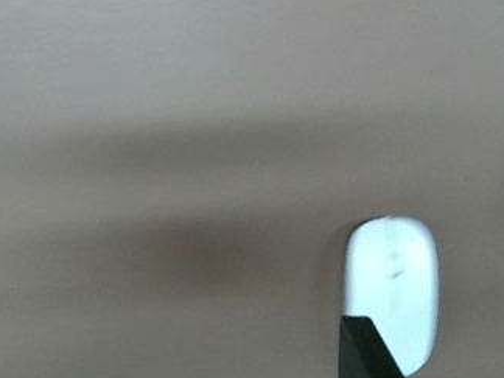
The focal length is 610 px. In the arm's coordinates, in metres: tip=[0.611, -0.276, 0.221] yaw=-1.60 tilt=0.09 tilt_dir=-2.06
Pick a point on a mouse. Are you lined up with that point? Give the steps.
Mouse: pixel (391, 257)
Where the gripper would land: (155, 153)
Gap right in the image ≈ 0.153 m
Gap up in the image ≈ -0.073 m
Image right, in the arm's axes = (cos(yaw), sin(yaw)) = (cos(-1.60), sin(-1.60)) = (-0.029, -1.000)
Image up, in the arm's axes = (-sin(yaw), cos(yaw)) = (1.000, -0.029)
Move = gap right · image right + gap up · image up = 0.153 · (-0.029, -1.000) + (-0.073) · (1.000, -0.029) = (-0.077, -0.151) m
New position = tip + move = (0.611, -0.276) + (-0.077, -0.151) = (0.534, -0.427) m
Length of the move = √((-0.077)² + (-0.151)²) = 0.169 m
Lined up (within 0.02 m)? 0.169 ≥ 0.02, so no
